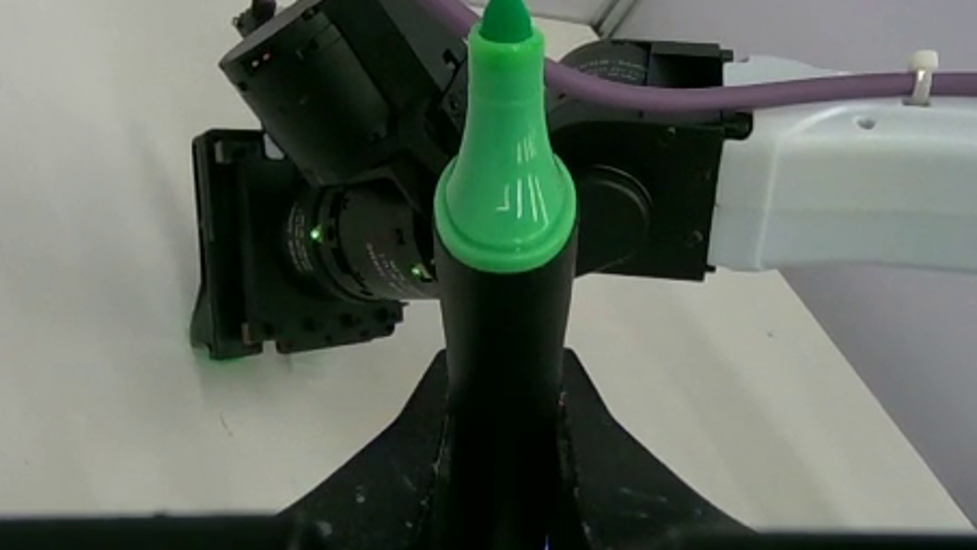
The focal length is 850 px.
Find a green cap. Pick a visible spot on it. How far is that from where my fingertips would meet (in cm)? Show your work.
Where the fingertips would meet: pixel (505, 367), depth ≈ 14.9 cm
Green cap: pixel (505, 195), depth ≈ 8.9 cm
Forward = object depth - fingertip depth = 8.9 - 14.9 = -6.0 cm
Right of the fingertips ≈ 0.1 cm
Down from the fingertips ≈ -2.6 cm
Distance = √(forward² + right² + down²) = √((-6.0)² + 0.1² + (-2.6)²) = 6.5 cm
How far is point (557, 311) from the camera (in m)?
0.099
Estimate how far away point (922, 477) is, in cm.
72.2
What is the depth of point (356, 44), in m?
0.268
